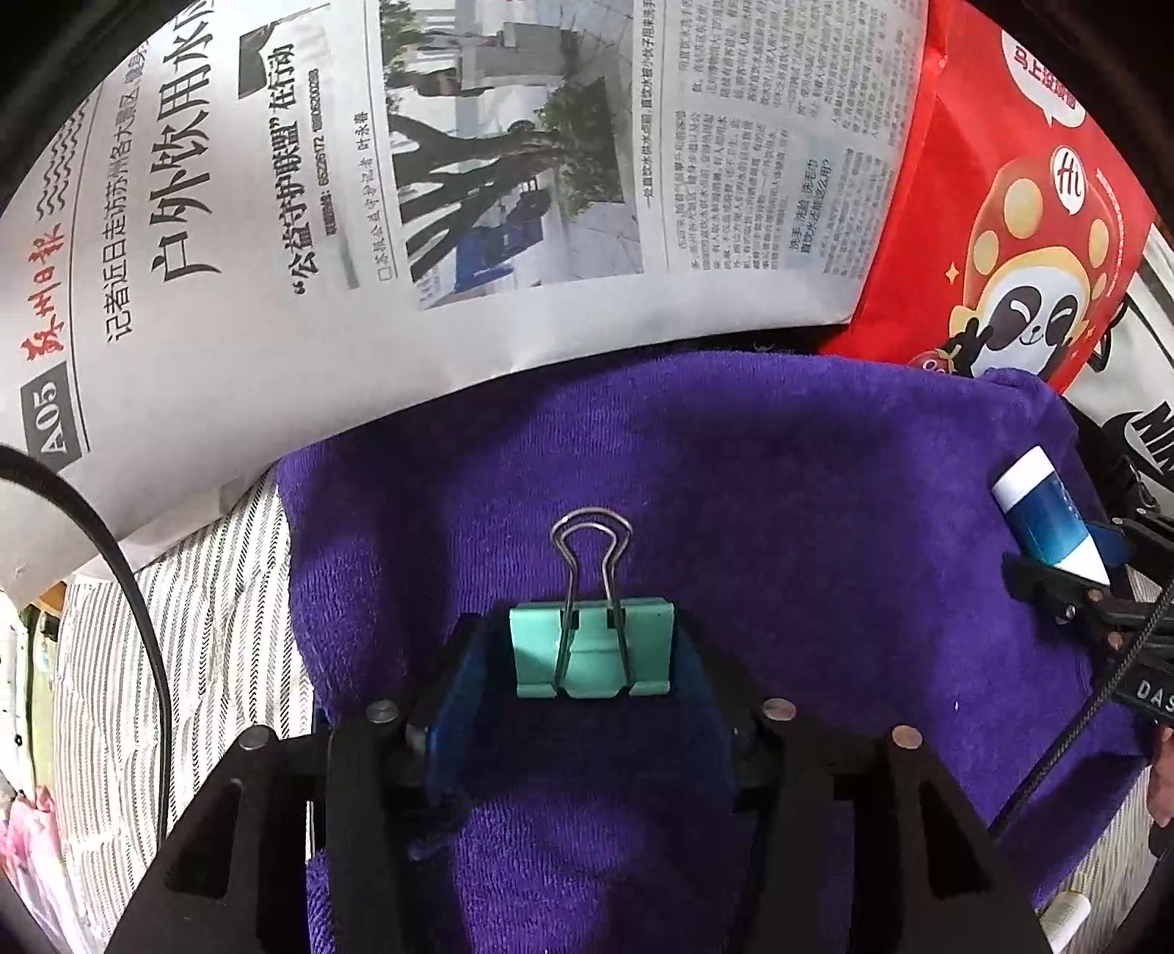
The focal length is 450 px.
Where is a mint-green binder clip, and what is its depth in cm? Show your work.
Pixel: (601, 647)
Edges: (530, 603), (671, 603)
Apparent span = 671 − 530 = 141 px
Real span ≈ 3.3 cm
Depth = focal length × real span ÷ apparent span = 450 × 3.3 ÷ 141 = 10.5 cm
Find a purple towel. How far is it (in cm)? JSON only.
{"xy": [813, 505], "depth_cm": 12.9}
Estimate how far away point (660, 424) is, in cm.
12.1
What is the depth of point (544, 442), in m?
0.12
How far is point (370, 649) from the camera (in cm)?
9.8
